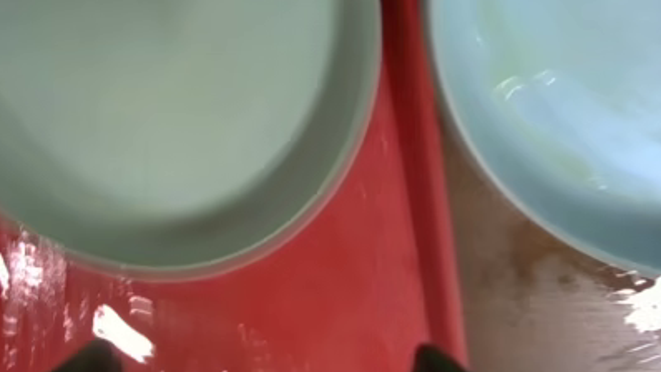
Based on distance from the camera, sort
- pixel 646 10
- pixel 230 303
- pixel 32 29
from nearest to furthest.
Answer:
pixel 646 10, pixel 32 29, pixel 230 303

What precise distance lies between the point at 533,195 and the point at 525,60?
4.3 centimetres

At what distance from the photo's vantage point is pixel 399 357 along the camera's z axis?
9.37 inches

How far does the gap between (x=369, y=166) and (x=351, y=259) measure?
4.1 centimetres

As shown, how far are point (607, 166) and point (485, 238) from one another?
0.155 feet

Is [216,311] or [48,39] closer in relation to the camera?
[48,39]

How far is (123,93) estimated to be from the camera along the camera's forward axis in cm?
20.2

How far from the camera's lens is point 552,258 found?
0.692 feet

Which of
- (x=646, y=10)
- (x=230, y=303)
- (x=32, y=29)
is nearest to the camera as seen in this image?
(x=646, y=10)

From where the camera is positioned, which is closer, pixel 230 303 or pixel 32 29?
pixel 32 29

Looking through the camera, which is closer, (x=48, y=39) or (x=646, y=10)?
(x=646, y=10)

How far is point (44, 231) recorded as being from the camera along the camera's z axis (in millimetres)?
219

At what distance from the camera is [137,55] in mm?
196

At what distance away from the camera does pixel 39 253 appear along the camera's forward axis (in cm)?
24.5

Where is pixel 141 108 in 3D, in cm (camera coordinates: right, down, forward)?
(-7.4, -3.0, 20.4)

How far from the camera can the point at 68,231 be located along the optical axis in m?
0.222

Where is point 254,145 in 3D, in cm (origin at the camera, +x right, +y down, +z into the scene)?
(-2.9, -1.5, 20.3)

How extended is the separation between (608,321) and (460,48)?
12.2 centimetres

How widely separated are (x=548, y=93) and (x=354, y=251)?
0.090 metres

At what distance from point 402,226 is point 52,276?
17.0 centimetres

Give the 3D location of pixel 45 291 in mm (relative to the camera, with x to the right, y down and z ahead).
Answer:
(-142, 53, 254)

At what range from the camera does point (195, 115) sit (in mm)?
202

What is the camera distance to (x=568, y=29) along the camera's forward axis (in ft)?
0.570
